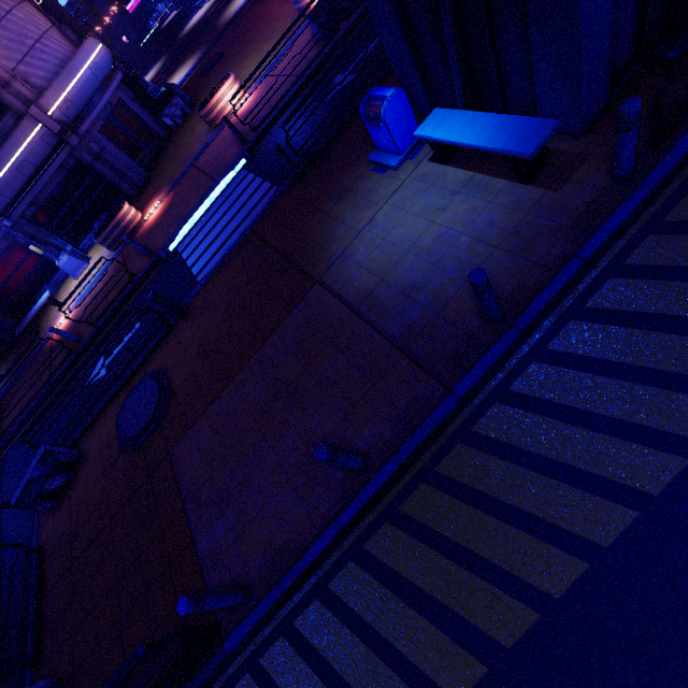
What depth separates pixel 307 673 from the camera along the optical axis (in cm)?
449

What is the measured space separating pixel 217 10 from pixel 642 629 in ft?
137

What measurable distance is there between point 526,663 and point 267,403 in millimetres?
5042

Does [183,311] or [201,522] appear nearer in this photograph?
[201,522]

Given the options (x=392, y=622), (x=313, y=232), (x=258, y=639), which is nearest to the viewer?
(x=392, y=622)

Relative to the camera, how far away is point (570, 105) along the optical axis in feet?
16.9

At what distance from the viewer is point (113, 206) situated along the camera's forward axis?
17.8m

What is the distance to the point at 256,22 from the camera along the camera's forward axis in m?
19.8

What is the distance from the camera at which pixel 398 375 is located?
5387mm

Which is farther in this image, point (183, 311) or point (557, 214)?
point (183, 311)

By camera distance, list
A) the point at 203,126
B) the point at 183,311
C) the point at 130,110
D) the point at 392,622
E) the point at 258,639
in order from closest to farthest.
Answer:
the point at 392,622
the point at 258,639
the point at 183,311
the point at 203,126
the point at 130,110

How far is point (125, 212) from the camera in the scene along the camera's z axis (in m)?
15.2

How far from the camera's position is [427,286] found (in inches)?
228

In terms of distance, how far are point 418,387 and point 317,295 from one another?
3.13 meters

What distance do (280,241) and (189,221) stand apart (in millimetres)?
5916

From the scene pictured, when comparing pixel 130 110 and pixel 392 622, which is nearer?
pixel 392 622

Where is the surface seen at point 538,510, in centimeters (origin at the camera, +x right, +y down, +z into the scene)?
(222, 190, 394)

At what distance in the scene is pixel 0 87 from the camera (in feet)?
45.0

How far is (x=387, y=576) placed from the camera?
4469 mm

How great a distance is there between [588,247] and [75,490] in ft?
40.5

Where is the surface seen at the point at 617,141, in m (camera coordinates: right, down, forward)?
(3.50, -2.59, 4.40)

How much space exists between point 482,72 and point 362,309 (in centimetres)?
449

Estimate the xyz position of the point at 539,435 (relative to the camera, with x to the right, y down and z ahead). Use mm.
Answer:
(2399, 1130, 4230)
